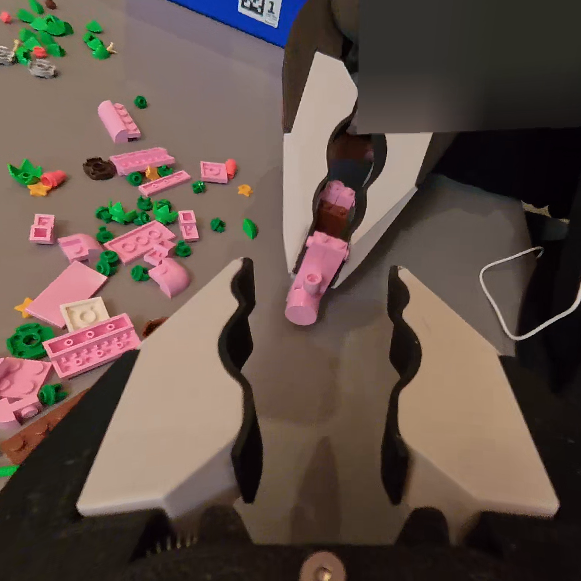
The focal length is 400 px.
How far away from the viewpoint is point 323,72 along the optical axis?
0.19 m

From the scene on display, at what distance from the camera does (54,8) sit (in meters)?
0.36

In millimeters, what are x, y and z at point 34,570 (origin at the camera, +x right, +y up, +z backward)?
(-34, -38, -57)

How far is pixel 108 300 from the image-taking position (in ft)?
0.65

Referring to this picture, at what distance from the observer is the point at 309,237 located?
184 mm

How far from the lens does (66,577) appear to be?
5.6 centimetres

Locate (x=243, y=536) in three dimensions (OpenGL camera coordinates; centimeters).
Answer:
(-0.6, -3.6, -5.8)

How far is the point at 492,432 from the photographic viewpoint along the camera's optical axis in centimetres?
6.9

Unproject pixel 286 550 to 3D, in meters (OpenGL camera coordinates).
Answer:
(0.000, -0.035, -0.052)

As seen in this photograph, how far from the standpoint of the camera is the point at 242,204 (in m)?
0.26

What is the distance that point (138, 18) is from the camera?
1.265 ft

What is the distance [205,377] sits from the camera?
0.09m
